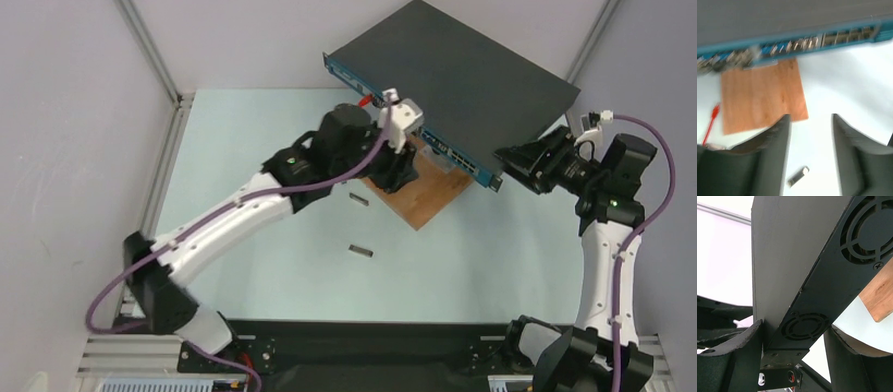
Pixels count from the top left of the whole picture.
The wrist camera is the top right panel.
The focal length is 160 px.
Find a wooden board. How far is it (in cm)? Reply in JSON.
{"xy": [762, 94], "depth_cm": 43.7}
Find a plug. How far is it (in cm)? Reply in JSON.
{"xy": [716, 109], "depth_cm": 42.3}
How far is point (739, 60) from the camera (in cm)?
15.6
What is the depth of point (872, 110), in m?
0.459
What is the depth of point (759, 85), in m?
0.443
